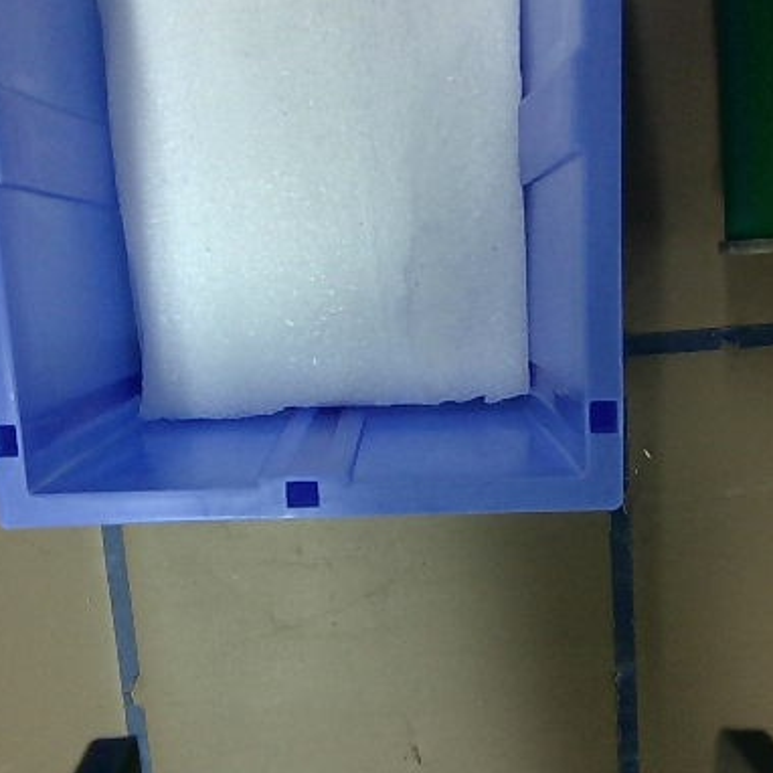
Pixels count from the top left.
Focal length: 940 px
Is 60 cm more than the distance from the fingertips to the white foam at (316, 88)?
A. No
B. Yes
B.
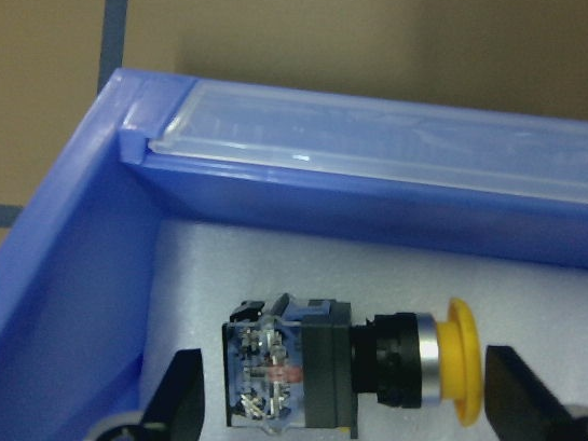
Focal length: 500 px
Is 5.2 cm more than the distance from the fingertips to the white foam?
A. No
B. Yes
A.
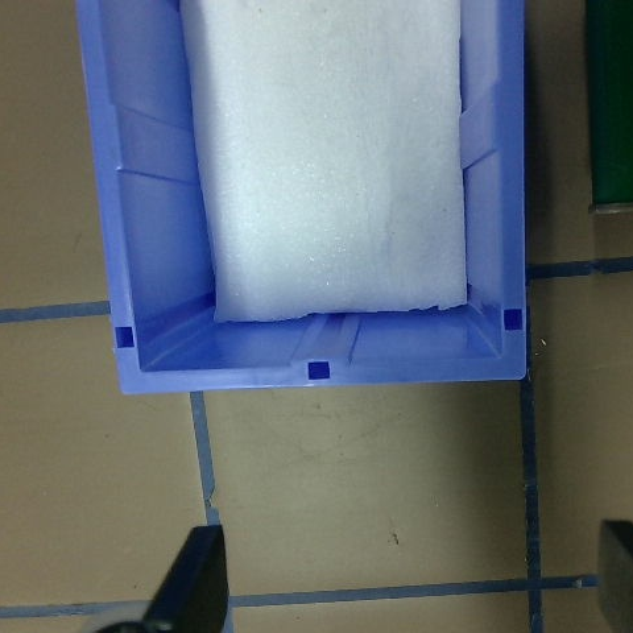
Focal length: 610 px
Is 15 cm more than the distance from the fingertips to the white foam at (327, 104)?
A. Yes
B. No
B.
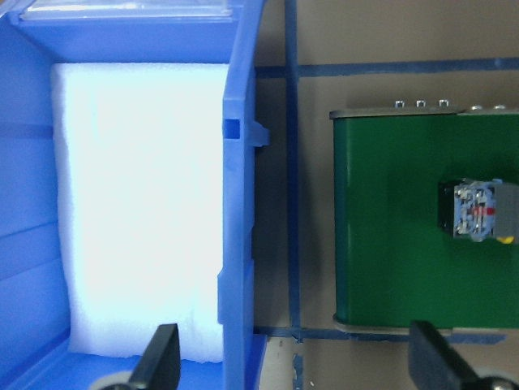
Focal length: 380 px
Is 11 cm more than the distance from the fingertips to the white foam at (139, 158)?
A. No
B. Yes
A.
